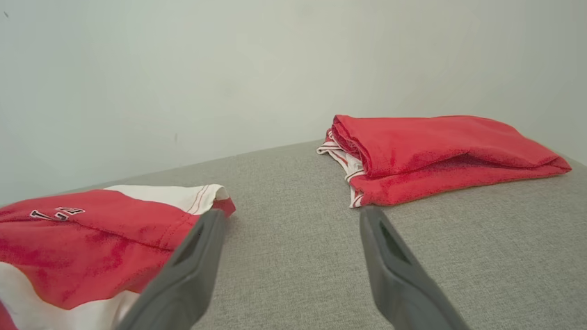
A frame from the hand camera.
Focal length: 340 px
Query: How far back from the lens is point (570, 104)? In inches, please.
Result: 26.4 inches
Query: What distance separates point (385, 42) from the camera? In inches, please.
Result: 23.8 inches
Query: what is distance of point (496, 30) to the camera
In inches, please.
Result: 24.0 inches
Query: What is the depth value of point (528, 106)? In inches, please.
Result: 26.2 inches
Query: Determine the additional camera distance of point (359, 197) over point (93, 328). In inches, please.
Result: 4.1 inches
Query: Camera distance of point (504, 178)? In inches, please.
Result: 12.1 inches
